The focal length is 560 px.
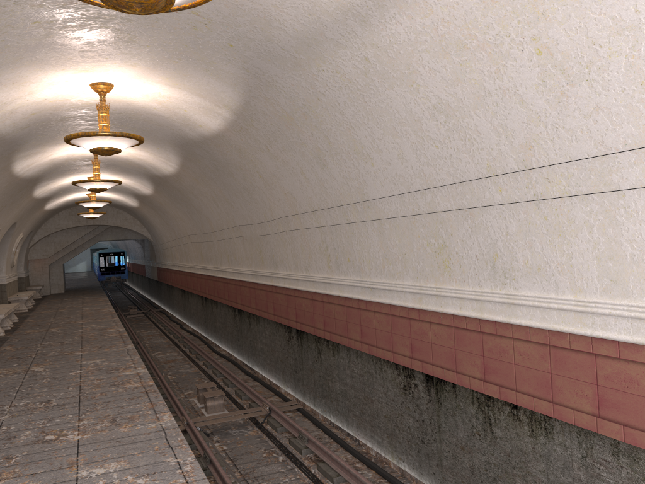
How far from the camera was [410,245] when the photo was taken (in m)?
5.89

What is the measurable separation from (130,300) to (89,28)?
99.0 feet

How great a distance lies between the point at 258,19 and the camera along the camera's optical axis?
5032 millimetres

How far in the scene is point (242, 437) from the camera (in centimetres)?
844

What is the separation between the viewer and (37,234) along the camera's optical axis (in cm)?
2433

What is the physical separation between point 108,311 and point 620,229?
16.0 metres

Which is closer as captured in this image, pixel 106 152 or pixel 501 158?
pixel 501 158

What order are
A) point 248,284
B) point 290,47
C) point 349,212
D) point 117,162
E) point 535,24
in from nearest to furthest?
point 535,24 < point 290,47 < point 349,212 < point 248,284 < point 117,162

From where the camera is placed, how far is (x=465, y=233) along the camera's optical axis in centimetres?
501

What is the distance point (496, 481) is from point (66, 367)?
6.74 metres

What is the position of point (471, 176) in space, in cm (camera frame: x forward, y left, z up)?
(468, -125, 55)

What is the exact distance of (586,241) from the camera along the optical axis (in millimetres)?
3829

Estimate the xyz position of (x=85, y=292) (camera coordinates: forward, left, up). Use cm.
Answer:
(2592, 1098, -235)

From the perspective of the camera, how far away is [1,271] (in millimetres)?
18040

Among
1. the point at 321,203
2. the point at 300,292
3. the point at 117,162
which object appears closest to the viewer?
the point at 321,203

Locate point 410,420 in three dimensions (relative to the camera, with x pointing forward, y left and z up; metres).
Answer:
(6.38, -1.00, -2.03)

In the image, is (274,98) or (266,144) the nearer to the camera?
(274,98)

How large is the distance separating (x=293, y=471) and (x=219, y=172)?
5698 mm

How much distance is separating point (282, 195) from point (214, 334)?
27.7 ft

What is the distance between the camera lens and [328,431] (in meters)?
7.92

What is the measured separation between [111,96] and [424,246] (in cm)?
522

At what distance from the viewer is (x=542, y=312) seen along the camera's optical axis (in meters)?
4.28

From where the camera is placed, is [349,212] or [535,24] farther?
[349,212]
